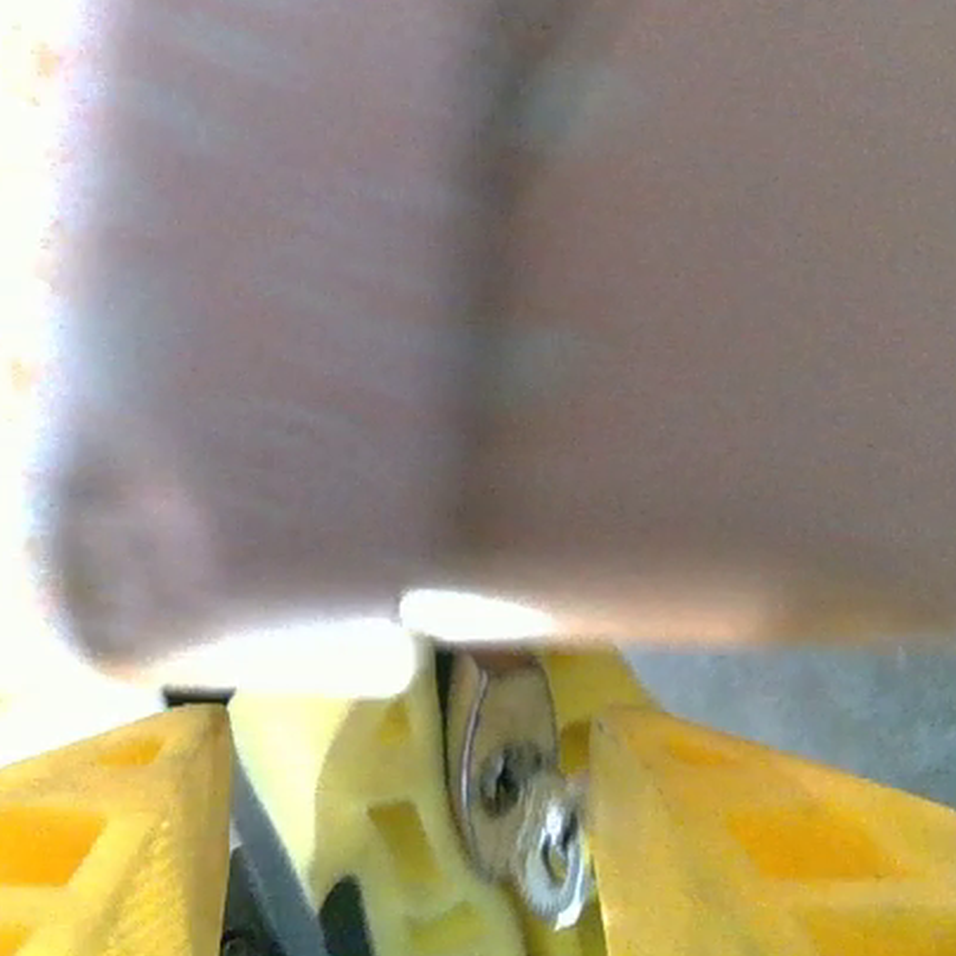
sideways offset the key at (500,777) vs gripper right 1.1 centimeters
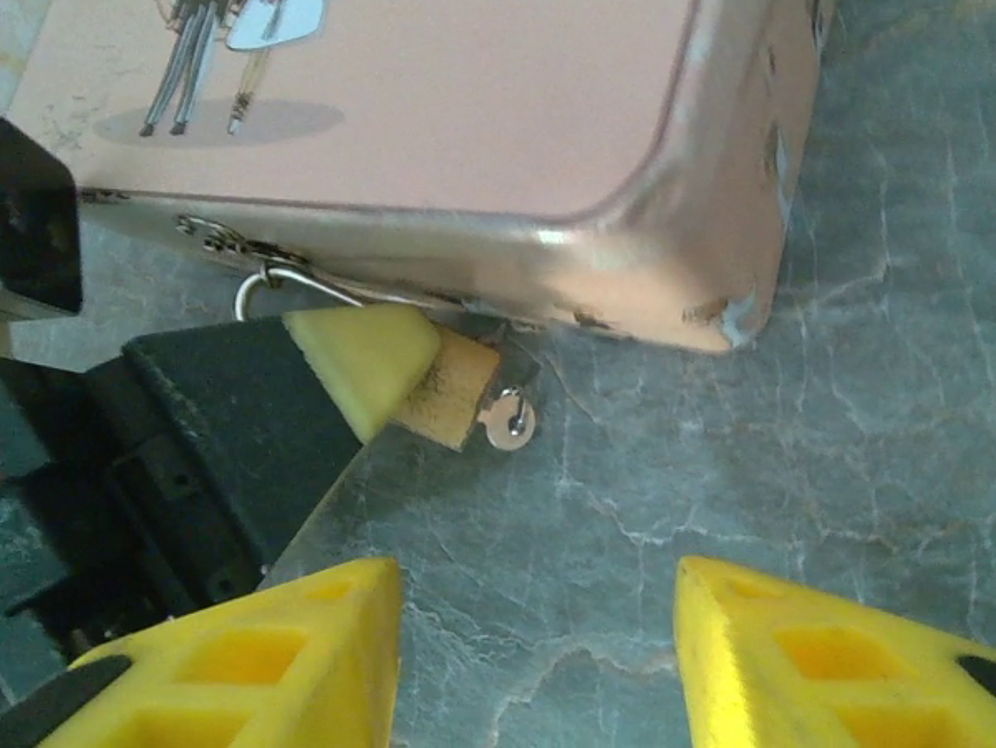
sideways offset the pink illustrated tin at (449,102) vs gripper left 1.7 centimeters
